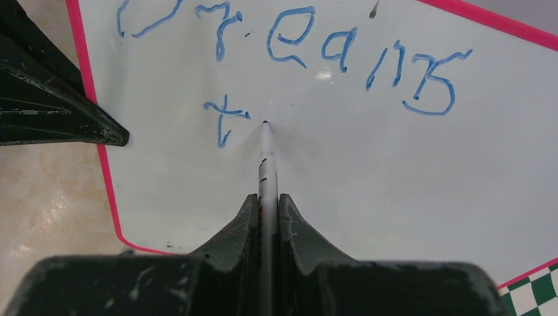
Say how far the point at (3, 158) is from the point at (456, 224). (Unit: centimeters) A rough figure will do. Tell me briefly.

Around 46 cm, point to point.

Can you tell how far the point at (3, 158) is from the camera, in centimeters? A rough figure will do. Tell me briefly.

31 cm.

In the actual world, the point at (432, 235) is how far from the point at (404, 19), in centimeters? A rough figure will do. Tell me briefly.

approx 19 cm

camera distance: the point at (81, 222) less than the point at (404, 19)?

nope

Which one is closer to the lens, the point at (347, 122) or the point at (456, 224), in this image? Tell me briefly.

The point at (347, 122) sits closer.

